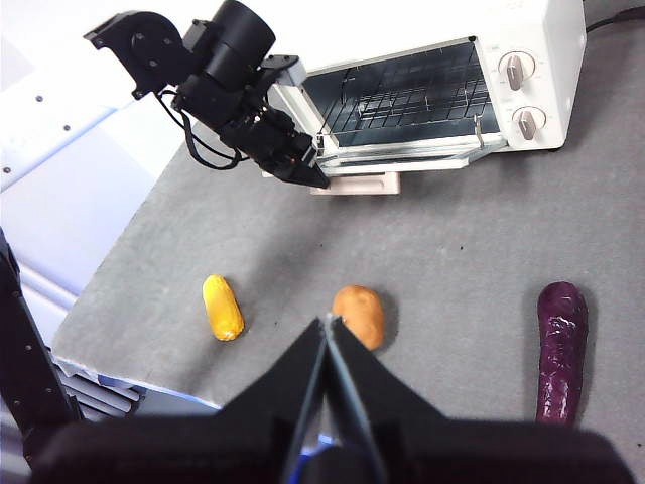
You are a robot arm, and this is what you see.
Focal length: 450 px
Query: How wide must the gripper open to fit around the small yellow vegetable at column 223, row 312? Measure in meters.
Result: approximately 0.043 meters
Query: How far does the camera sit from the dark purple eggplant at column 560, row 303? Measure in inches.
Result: approximately 17.0 inches
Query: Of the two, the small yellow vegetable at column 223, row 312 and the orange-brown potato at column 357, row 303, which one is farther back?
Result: the small yellow vegetable
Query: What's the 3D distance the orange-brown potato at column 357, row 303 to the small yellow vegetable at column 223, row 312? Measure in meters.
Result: approximately 0.228 meters
